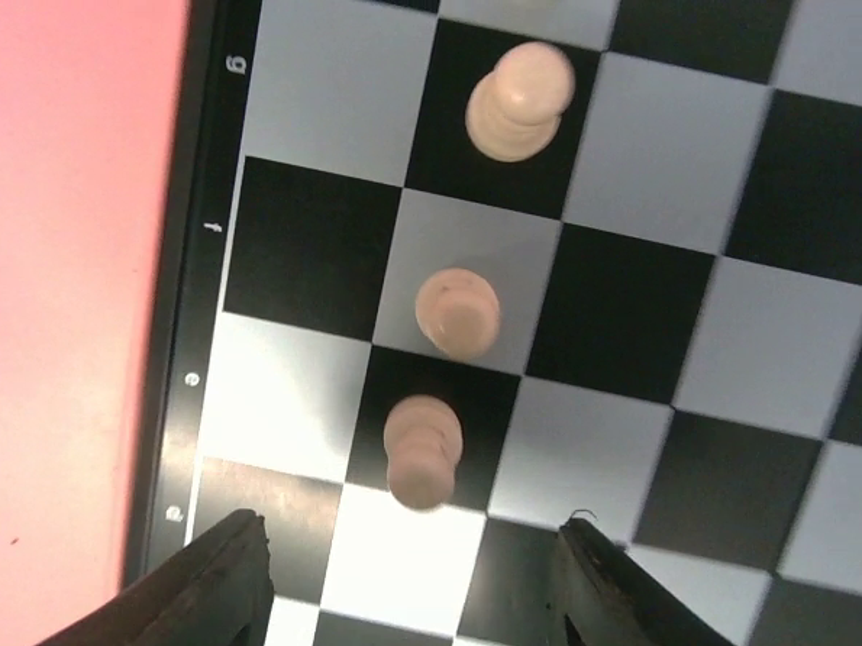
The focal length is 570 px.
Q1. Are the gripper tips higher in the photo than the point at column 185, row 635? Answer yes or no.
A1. yes

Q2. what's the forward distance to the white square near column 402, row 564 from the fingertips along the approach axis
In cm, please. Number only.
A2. 2.1

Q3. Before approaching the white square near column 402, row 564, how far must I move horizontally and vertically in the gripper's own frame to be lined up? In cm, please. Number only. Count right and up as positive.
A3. [-0.3, -2.6]

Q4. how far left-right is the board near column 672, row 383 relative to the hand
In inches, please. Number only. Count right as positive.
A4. +2.1

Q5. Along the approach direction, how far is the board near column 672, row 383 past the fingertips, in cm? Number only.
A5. 3.0

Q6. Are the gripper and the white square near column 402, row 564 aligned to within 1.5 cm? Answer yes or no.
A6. no

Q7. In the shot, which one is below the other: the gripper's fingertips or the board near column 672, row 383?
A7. the gripper's fingertips

